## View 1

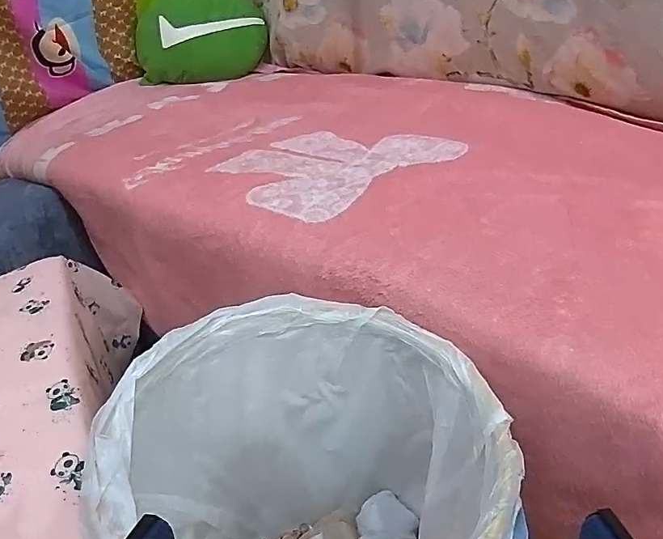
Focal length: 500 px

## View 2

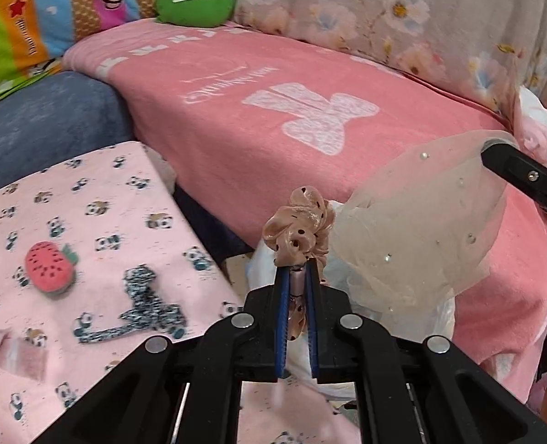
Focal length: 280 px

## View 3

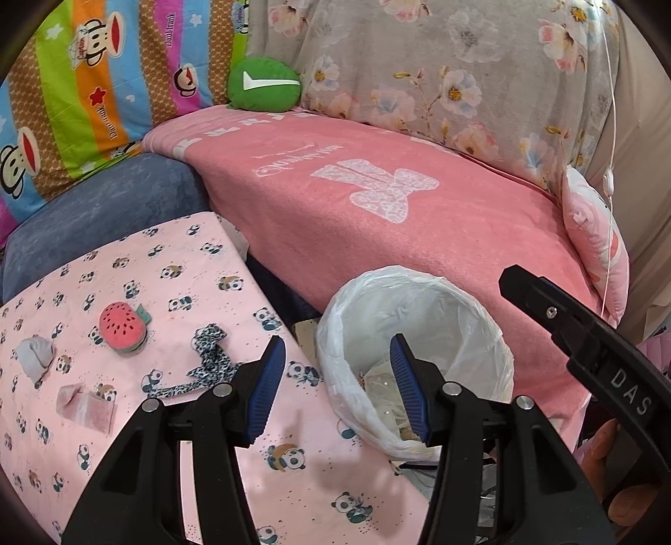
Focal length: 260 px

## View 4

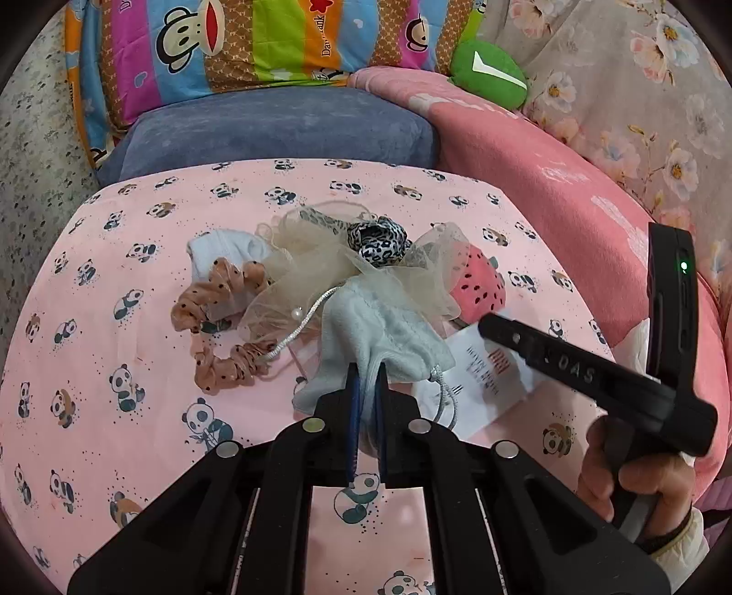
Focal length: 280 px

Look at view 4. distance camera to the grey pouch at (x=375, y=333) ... 12.9 cm.
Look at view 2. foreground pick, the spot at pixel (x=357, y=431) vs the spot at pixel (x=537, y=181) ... The spot at pixel (x=537, y=181).
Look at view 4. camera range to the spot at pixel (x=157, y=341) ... 15.8 cm.
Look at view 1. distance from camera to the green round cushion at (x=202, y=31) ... 119.2 cm.
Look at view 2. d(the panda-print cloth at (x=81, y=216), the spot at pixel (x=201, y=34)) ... 82.2 cm.
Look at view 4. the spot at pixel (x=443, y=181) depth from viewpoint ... 36.9 cm.
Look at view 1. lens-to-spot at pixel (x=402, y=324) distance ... 34.6 cm.
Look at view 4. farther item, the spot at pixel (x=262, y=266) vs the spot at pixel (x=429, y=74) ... The spot at pixel (x=429, y=74).
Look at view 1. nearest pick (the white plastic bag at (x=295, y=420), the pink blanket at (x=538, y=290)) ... The pink blanket.
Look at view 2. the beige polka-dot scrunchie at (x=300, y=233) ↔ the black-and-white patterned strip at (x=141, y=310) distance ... 21.7 cm.
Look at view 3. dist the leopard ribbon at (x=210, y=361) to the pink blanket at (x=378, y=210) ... 34.6 cm.
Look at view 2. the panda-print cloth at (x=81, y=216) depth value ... 33.2 cm.
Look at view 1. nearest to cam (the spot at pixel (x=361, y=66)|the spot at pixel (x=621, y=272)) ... The spot at pixel (x=621, y=272).
